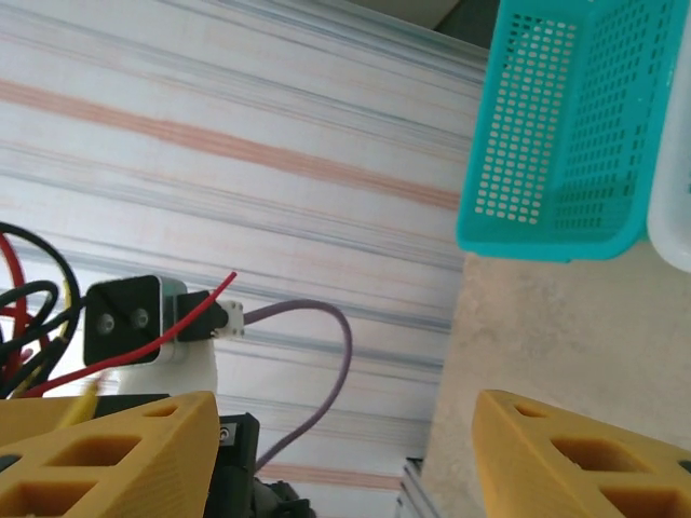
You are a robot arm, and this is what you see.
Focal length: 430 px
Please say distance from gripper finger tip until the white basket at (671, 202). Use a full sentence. The distance separating the white basket from the fingertips is 27.2 centimetres.
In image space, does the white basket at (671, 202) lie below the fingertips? No.
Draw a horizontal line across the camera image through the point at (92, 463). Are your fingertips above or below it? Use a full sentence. The fingertips appear above the point at (92, 463) in the camera image.
